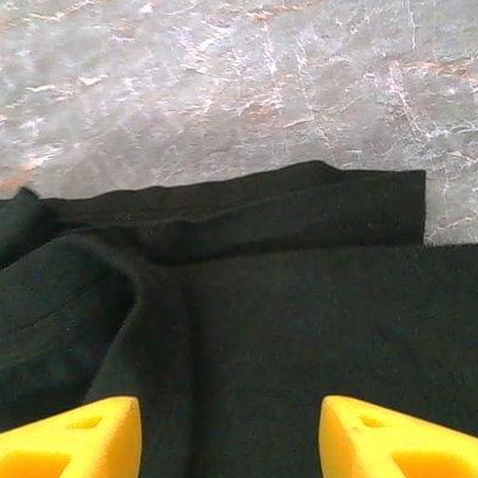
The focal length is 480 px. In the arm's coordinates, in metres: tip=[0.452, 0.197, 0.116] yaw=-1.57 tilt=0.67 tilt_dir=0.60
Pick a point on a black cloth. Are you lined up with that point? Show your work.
Black cloth: at (227, 303)
Going straight down, the gripper lands at: (311, 365)
Offset right in the picture ≈ -0.028 m
Offset up in the picture ≈ 0.019 m
Picture right, in the arm's axes = (cos(yaw), sin(yaw)) = (cos(-1.57), sin(-1.57)) = (0.001, -1.000)
Picture up, in the arm's axes = (-sin(yaw), cos(yaw)) = (1.000, 0.001)
Move = offset right × picture right + offset up × picture up = -0.028 × (0.001, -1.000) + 0.019 × (1.000, 0.001) = (0.019, 0.028) m
Goal = tip + move = (0.452, 0.197) + (0.019, 0.028) = (0.471, 0.225) m
Distance to move = √(0.019² + 0.028²) = 0.034 m
Lined up (within 0.02 m)? 0.034 ≥ 0.02, so no
